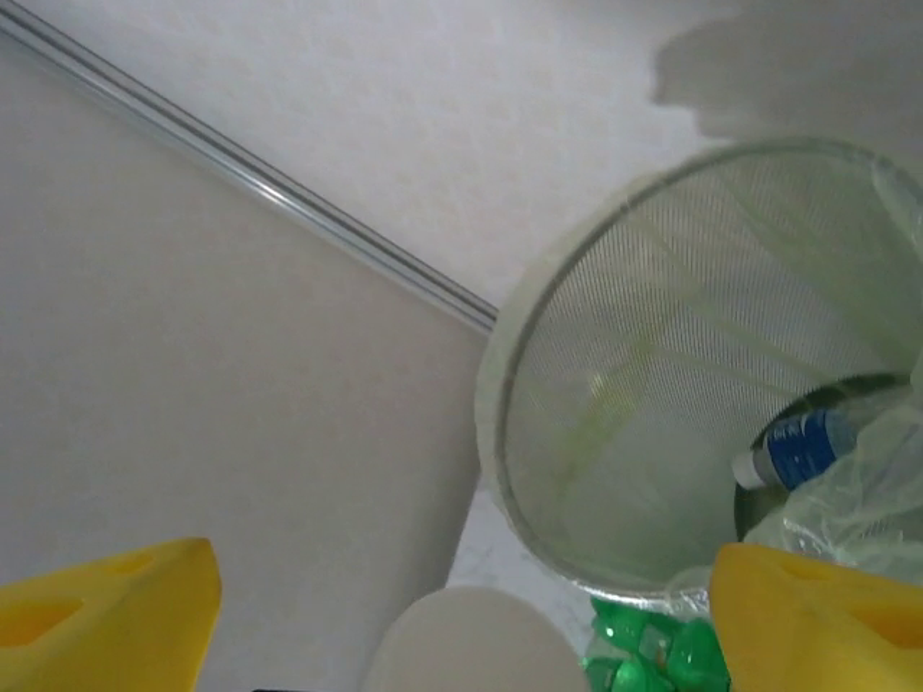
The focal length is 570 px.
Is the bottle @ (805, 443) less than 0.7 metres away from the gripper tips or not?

yes

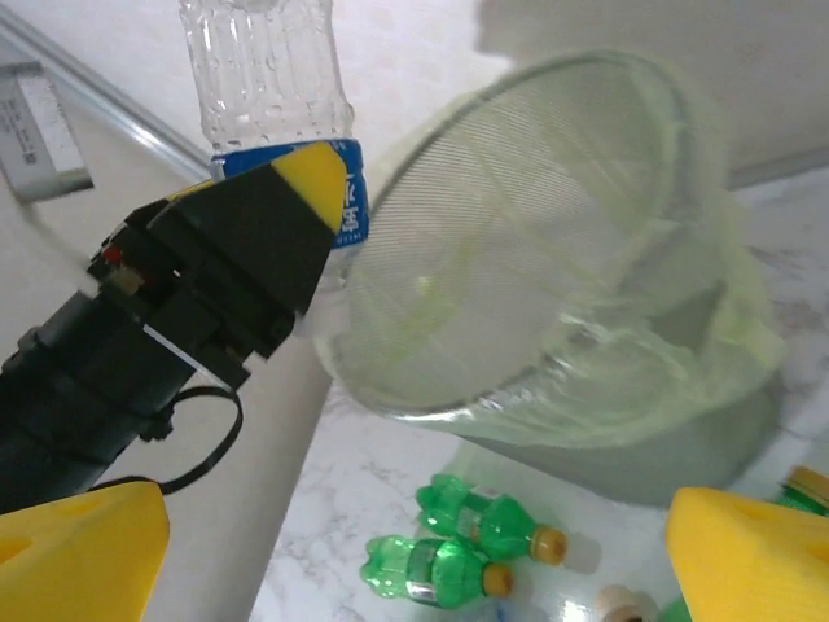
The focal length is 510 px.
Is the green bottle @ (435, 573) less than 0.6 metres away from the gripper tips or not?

yes

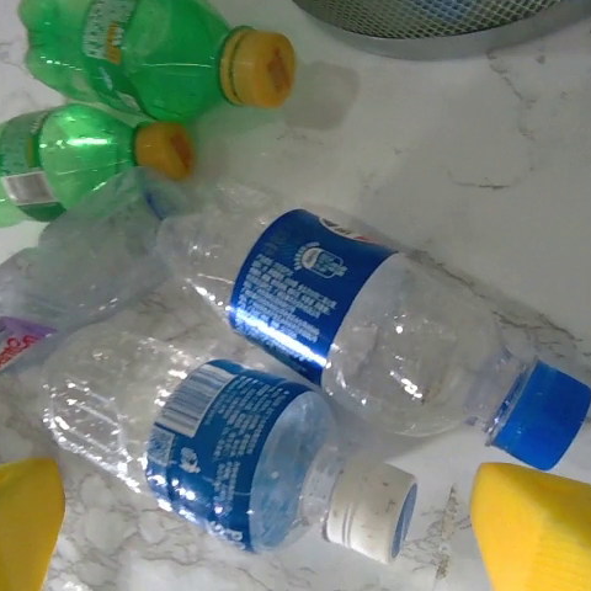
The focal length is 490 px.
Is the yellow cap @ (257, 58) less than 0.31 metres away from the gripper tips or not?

yes

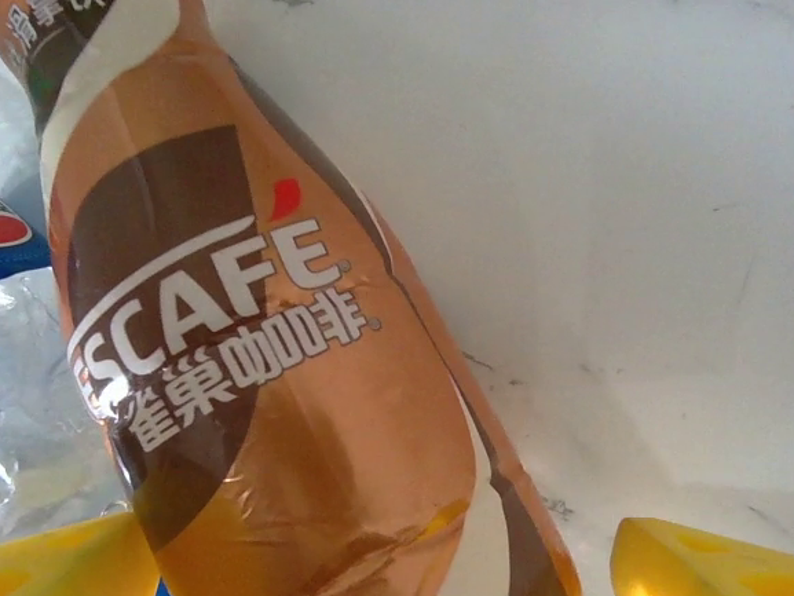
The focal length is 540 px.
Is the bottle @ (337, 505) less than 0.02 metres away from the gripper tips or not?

no

